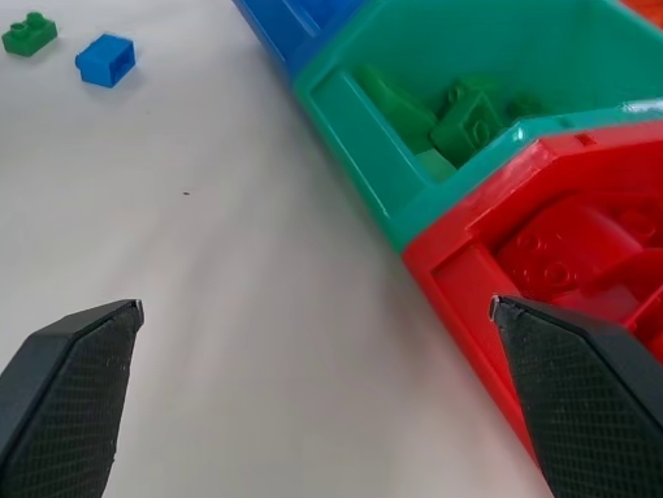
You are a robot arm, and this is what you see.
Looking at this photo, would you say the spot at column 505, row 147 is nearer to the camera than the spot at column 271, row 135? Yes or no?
yes

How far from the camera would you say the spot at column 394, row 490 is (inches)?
6.7 inches

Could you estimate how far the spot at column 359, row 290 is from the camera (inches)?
8.9 inches

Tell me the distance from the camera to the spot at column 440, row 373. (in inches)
8.1 inches

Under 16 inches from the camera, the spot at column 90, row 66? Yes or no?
yes

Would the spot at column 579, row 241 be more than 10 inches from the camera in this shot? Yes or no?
no

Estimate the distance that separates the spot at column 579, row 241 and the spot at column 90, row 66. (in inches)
10.4 inches

